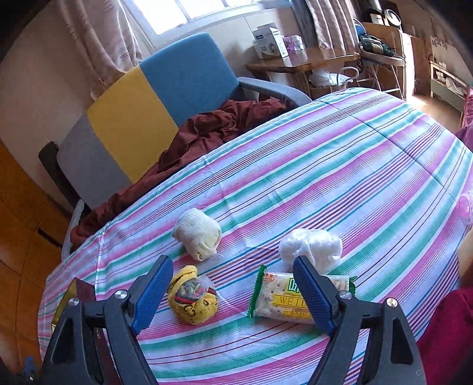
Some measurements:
Input: If the cracker packet at pixel <284, 299> is tapped gently on its left side as the camera sees it, so it shifts a bit, are the yellow sock ball at pixel <194, 296> and the cracker packet at pixel <284, 299> closer together or further apart afterwards?
Output: Further apart
Input: Looking at this photo's reflection in a mirror, which side of the picture is the white plastic wad on, left or right?
Output: Left
Input: Would a robot that believes the yellow sock ball at pixel <194, 296> is further left than the cracker packet at pixel <284, 299> in this view be mistaken?
Output: No
Input: If the white plastic wad is the target, which direction of camera turn would correct the aim, left or right?
Output: Right
